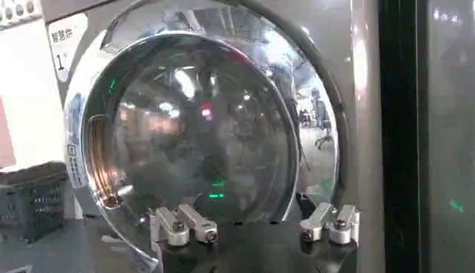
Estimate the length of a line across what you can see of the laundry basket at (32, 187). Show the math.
True span ≈ 43.3 cm
Edges: (33, 167), (33, 241)
Span in pixels = 241 - 167 = 74 px
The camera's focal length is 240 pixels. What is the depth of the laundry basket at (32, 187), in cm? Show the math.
Depth = focal length × true span / span in pixels = 240 × 43.3 / 74 = 140.4 cm
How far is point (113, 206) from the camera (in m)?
0.535
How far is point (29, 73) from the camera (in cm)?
166.9
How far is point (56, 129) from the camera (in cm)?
168.2
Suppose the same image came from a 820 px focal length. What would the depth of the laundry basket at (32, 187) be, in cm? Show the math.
Depth = focal length × true span / span in pixels = 820 × 43.3 / 74 = 479.8 cm
